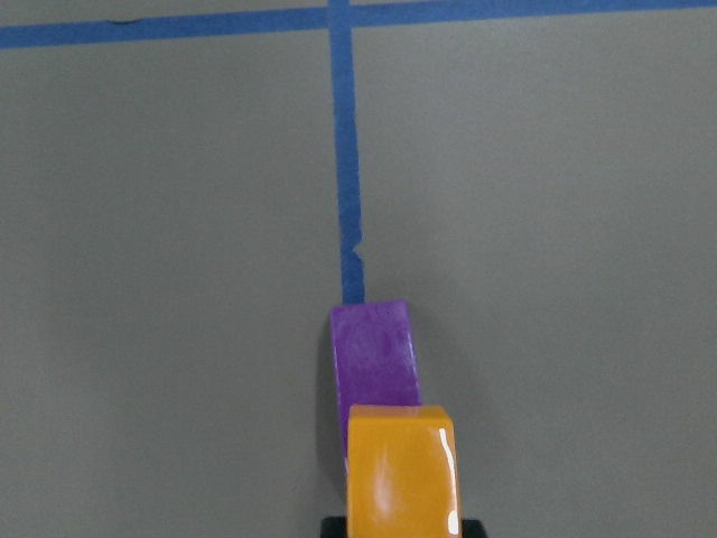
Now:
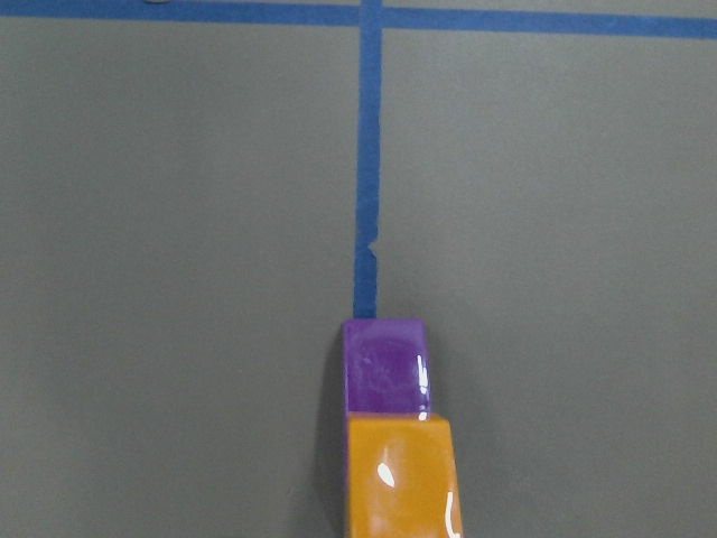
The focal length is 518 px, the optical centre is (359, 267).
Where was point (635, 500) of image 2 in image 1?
[628, 476]
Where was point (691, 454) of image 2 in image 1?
[682, 429]
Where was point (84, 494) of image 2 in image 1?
[105, 503]
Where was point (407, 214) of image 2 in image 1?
[389, 215]
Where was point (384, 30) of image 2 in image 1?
[354, 30]
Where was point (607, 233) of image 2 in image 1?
[590, 218]
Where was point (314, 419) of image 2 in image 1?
[313, 420]
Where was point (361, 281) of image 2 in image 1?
[348, 285]
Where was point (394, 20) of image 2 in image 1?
[363, 18]
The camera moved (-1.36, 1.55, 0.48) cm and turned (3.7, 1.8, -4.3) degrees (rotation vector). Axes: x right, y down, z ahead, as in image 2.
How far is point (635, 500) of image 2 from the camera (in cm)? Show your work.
Same point in image 1: (628, 476)
Lens distortion: small
With the camera's turn undone = (628, 476) rotated by (-3.7, -1.8, 4.3) degrees = (598, 532)
Shift in x = 598 − 635 = -37 px
Pixels from centre = 598 − 359 = 239 px
Depth = (focal length × move right − pixels from centre × move ahead) / shift = (518 × (-1.36) − 239 × 0.48) / (-37) = (-704.48 − 114.72) / (-37) = -819.2 / (-37) = 22.1 cm
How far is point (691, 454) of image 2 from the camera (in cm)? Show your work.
Same point in image 1: (682, 429)
Lens distortion: small
With the camera's turn undone = (682, 429) rotated by (-3.7, -1.8, 4.3) degrees = (653, 487)
Shift in x = 653 − 691 = -38 px
Pixels from centre = 653 − 359 = 294 px
Depth = (focal length × move right − pixels from centre × move ahead) / shift = (518 × (-1.36) − 294 × 0.48) / (-38) = (-704.48 − 141.12) / (-38) = -845.6 / (-38) = 22.3 cm
